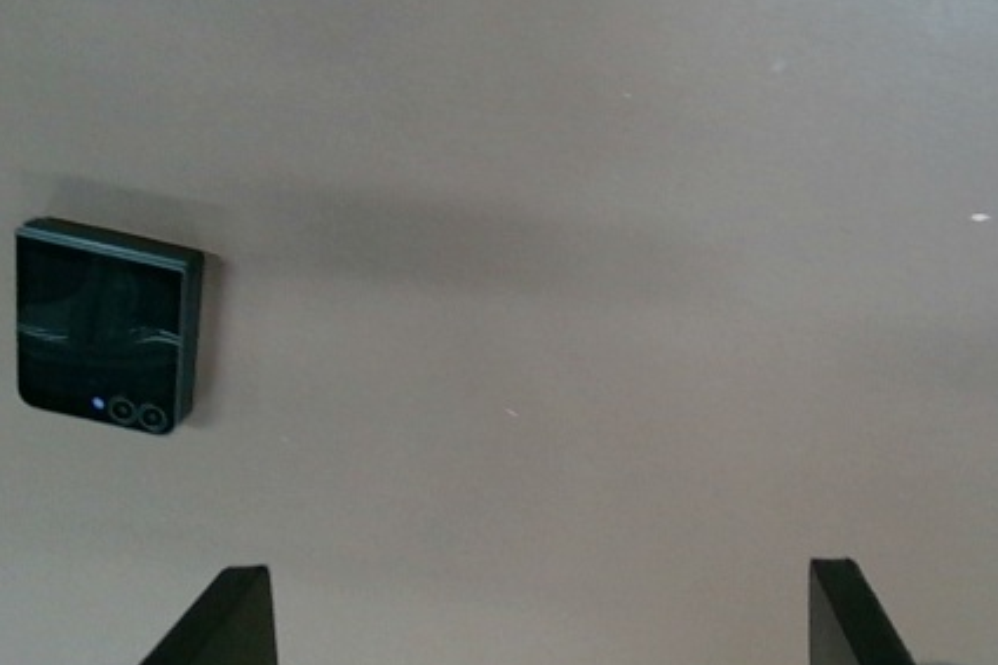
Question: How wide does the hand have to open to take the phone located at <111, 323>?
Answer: 7.5 centimetres wide.

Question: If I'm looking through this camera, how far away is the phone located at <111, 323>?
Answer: It's about 37.3 centimetres away.

